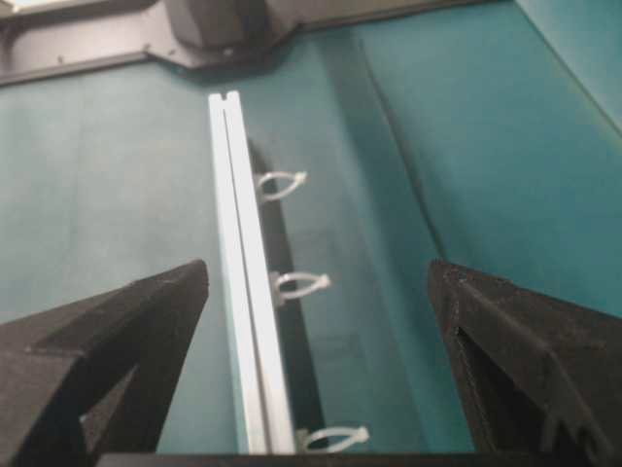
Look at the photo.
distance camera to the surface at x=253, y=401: 0.417 m
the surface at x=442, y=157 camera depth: 0.605 m
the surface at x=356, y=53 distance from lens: 0.719 m
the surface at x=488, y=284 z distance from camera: 0.123 m
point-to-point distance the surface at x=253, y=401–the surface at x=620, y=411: 0.359 m
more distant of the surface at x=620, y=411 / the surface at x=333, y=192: the surface at x=333, y=192
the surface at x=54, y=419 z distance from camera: 0.085 m
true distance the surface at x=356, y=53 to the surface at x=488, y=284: 0.638 m
